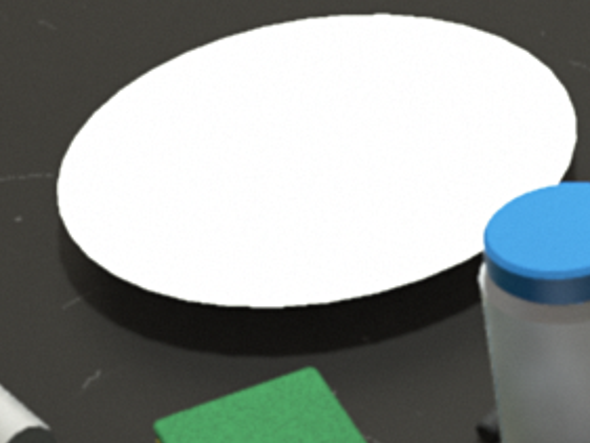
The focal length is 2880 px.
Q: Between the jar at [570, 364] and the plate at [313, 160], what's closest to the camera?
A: jar
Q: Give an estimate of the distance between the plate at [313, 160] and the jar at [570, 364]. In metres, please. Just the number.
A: 0.32
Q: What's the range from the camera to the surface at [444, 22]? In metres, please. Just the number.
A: 1.41
